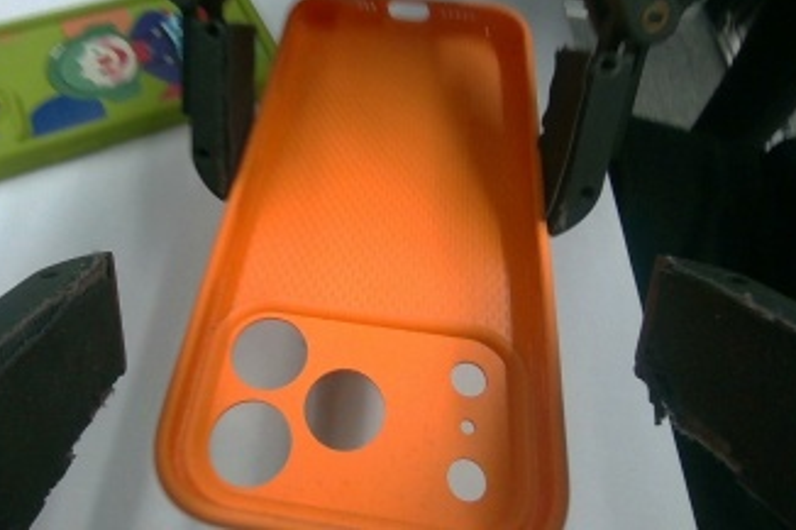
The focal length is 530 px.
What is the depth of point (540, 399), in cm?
10.5
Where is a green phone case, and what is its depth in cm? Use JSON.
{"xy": [45, 84], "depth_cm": 21.9}
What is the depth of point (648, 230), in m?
0.283
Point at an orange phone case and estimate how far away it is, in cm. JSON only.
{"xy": [377, 247], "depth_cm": 13.2}
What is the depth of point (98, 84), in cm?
22.1
